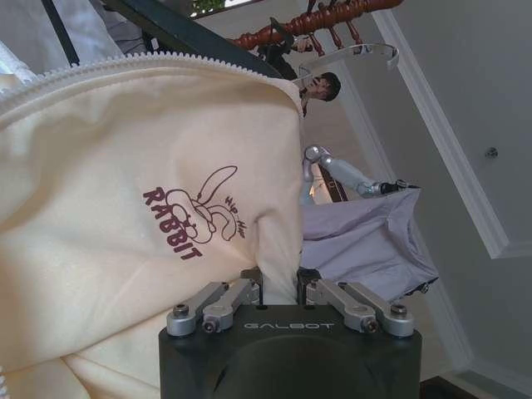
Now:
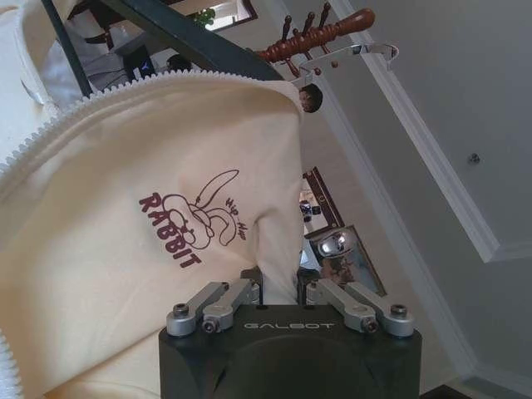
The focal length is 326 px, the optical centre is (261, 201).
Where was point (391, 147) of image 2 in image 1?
[407, 137]
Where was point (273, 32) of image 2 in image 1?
[294, 12]
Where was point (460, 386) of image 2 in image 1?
[455, 379]
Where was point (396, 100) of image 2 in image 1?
[416, 88]
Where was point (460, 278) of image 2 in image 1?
[464, 273]
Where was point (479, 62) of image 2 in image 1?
[508, 51]
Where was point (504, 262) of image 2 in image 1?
[513, 259]
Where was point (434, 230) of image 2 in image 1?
[443, 224]
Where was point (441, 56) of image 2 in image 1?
[468, 43]
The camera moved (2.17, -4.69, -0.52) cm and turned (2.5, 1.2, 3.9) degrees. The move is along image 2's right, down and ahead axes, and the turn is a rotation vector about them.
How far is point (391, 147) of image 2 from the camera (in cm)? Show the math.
In image 1: (407, 137)
Lens distortion: small
With the camera's turn undone = (407, 137) rotated by (-2.5, -1.2, -3.9) degrees = (394, 143)
Parallax in y = 143 − 147 = -4 px, too small to triangulate
Estimated depth ≈ 319.1 cm
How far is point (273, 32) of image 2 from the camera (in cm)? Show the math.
In image 1: (294, 12)
Lens distortion: small
With the camera's turn undone = (294, 12) rotated by (-2.5, -1.2, -3.9) degrees = (274, 29)
Parallax in y = 29 − 32 = -3 px, too small to triangulate
Estimated depth ≈ 438.9 cm
